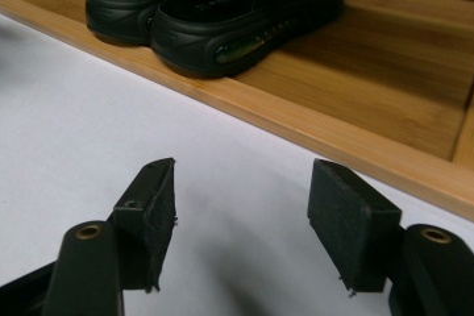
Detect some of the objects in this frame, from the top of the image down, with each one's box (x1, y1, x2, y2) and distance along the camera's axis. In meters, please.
- black shoe: [150, 0, 344, 76], 0.166 m
- black shoe: [86, 0, 161, 45], 0.200 m

